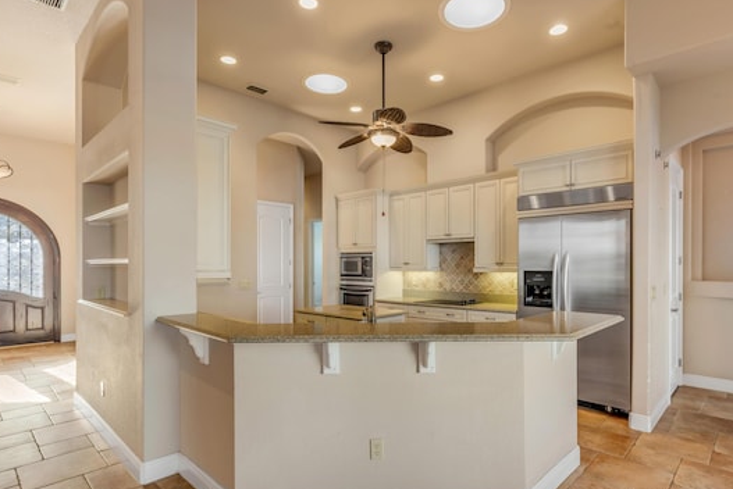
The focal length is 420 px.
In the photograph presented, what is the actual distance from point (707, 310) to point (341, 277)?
4.43m

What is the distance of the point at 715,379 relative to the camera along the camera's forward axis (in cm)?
421

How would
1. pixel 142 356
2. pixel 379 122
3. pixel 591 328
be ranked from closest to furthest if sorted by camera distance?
pixel 591 328 → pixel 142 356 → pixel 379 122

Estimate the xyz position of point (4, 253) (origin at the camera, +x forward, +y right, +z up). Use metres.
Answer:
(6.68, -5.64, -0.15)

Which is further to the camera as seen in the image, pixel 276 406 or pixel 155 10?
pixel 155 10

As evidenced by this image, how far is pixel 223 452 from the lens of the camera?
225 centimetres

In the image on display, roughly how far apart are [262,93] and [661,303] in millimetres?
4892

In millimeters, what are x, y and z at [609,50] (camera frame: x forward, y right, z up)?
(4067, 2387, 1892)

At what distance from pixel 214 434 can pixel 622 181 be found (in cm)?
366

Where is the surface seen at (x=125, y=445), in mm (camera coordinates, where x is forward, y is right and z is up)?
(2831, -1638, -1375)

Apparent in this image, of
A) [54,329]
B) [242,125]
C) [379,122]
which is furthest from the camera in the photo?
[54,329]

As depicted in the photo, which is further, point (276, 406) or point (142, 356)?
point (142, 356)

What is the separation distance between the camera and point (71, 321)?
722 centimetres

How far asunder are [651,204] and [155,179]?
3.69 metres

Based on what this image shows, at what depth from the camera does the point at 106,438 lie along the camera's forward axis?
3.17 meters

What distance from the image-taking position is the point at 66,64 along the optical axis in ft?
15.0

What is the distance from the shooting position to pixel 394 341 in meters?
2.06

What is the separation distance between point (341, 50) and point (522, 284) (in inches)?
117

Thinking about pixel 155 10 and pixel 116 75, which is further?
pixel 116 75

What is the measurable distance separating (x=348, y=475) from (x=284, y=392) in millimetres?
560

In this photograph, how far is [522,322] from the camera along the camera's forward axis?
90.8 inches

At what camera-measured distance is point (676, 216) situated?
4113 mm

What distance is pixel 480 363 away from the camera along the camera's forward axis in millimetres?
2143
